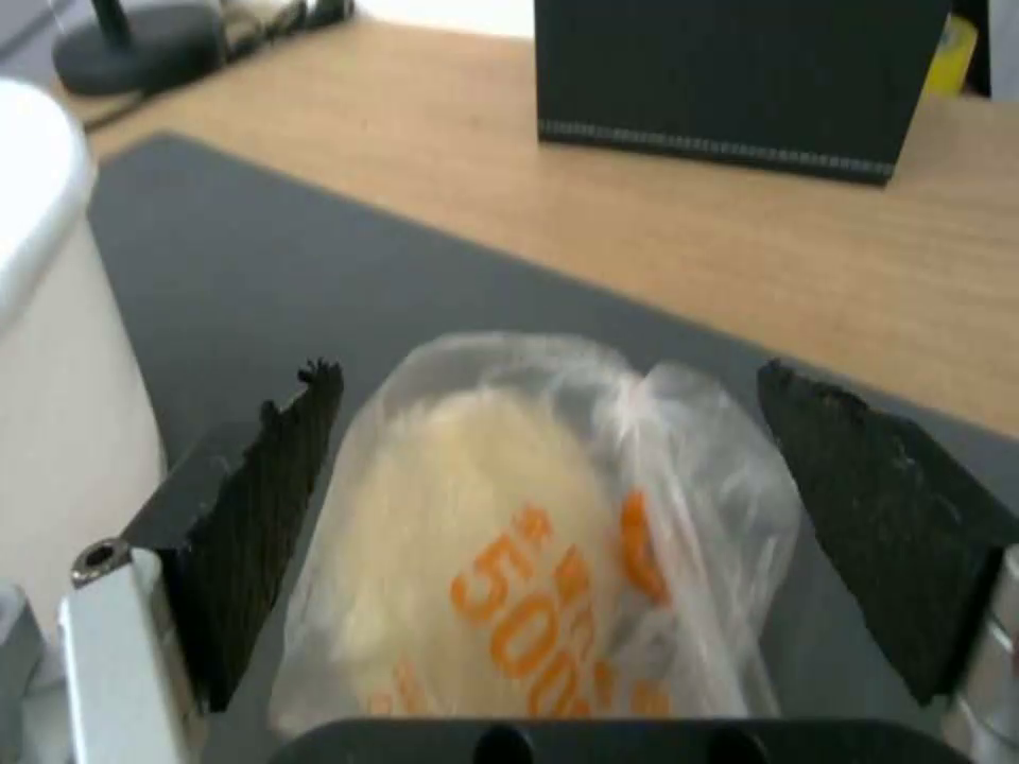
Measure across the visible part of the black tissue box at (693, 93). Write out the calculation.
Physical size ≈ 19.9 cm
Edges: (536, 93), (921, 93)
Size in pixels = 921 - 536 = 385 px
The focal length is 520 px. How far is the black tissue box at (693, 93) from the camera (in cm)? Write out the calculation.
Depth = focal length * physical size / size in pixels = 520 * 19.9 / 385 = 26.9 cm
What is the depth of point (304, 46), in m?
0.49
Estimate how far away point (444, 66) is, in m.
0.42
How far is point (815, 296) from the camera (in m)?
0.23
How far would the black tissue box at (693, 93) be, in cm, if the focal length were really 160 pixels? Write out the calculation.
Depth = focal length * physical size / size in pixels = 160 * 19.9 / 385 = 8.3 cm
